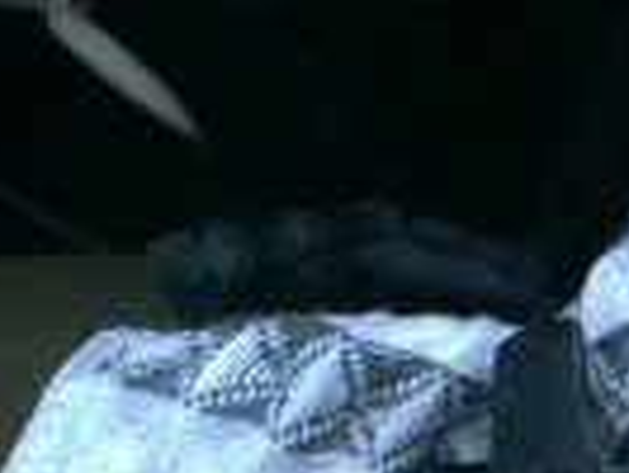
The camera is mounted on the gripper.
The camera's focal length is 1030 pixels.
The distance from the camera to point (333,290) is 4.9 in.
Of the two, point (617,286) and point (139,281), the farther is point (139,281).
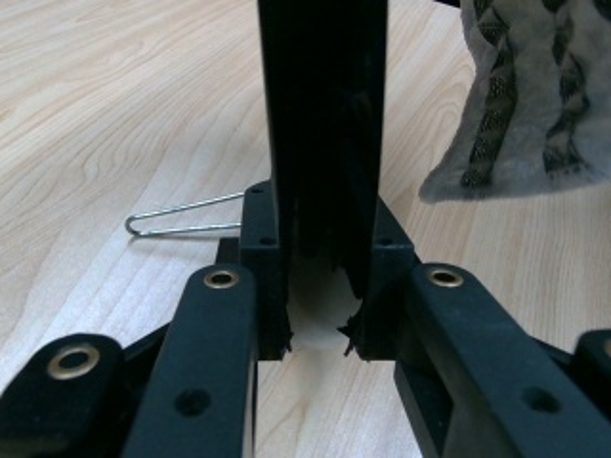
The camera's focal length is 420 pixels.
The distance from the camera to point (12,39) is 11.5 in.
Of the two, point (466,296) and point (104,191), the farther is point (104,191).
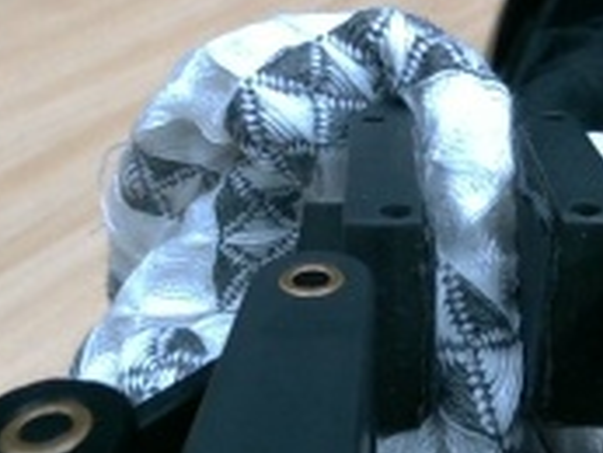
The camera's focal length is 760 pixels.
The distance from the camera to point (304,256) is 3.0 in.
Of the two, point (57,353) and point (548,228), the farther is point (57,353).
